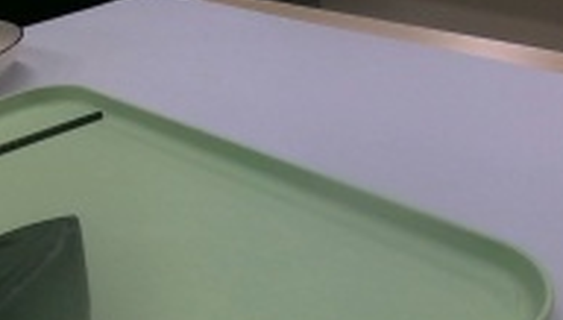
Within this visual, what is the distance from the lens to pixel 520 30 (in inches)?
63.54

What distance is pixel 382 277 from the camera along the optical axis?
0.853ft

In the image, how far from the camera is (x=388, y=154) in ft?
1.178

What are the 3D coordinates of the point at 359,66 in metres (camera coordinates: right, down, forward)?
(0.060, -0.071, 0.486)

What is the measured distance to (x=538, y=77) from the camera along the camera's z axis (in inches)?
17.31

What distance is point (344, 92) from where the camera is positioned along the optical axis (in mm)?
443

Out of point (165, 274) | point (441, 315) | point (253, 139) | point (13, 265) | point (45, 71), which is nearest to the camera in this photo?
point (13, 265)

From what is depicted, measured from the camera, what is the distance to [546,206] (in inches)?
11.85

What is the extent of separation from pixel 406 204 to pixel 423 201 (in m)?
0.029

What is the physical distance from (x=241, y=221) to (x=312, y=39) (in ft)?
0.907

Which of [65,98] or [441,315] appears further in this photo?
[65,98]

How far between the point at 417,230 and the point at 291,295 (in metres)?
0.066

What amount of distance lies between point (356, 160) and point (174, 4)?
0.390 m

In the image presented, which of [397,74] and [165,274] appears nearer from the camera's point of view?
[165,274]

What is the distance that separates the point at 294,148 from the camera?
375 millimetres

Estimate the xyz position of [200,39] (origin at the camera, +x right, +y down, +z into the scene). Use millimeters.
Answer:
(-68, -103, 566)

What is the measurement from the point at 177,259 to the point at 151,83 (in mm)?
230

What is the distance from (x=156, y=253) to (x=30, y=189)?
103 mm

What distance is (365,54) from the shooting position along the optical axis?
0.507 metres

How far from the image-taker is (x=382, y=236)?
28.5 cm

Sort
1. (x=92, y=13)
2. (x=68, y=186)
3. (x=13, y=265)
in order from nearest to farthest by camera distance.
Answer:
(x=13, y=265), (x=68, y=186), (x=92, y=13)

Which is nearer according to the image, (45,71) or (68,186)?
(68,186)

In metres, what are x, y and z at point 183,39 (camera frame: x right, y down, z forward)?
(-0.084, -0.104, 0.569)
